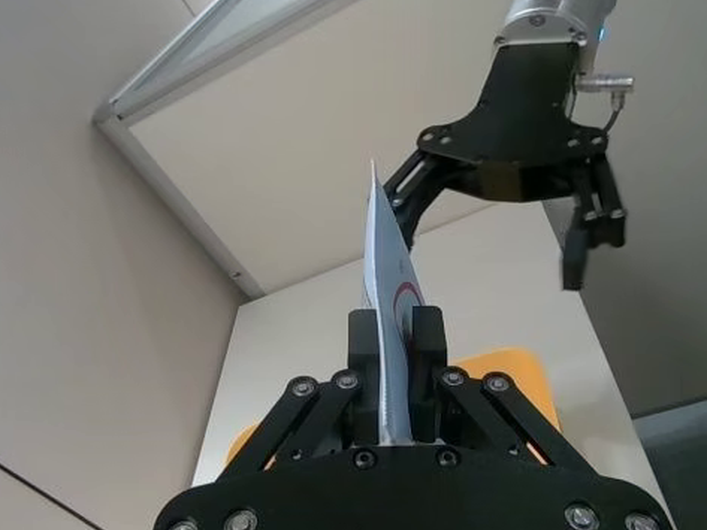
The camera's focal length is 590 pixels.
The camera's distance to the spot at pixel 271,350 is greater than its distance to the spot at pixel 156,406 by 12.6 centimeters.
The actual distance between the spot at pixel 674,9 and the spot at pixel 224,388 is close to 72.6 centimeters.
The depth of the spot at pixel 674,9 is 64.6 centimeters.
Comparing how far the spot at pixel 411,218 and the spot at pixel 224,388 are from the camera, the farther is the spot at pixel 224,388.
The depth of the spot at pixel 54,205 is 65.0 centimeters.
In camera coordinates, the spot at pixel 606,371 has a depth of 55.9 centimeters.
